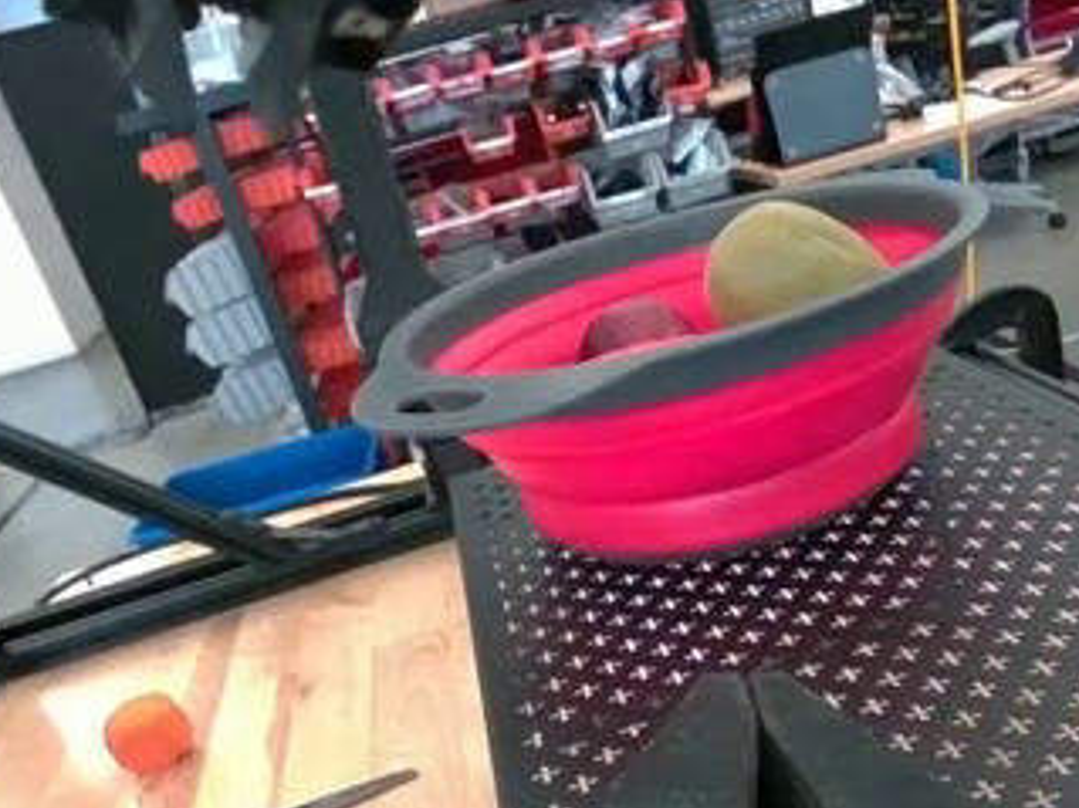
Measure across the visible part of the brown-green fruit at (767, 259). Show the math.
Physical size: about 4.5 cm
Opposite edges: (709, 279), (853, 231)
Size in pixels = sqrt((853 - 709)^2 + (279 - 231)^2) = 152 px
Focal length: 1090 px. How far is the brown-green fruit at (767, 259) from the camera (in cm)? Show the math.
Distance from the camera = focal length * physical size / size in pixels = 1090 * 4.5 / 152 = 32.3 cm
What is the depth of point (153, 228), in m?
4.168
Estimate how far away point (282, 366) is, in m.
2.761
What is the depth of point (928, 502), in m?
0.341
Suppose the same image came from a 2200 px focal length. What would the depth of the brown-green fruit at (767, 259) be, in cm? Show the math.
Distance from the camera = focal length * physical size / size in pixels = 2200 * 4.5 / 152 = 65.1 cm
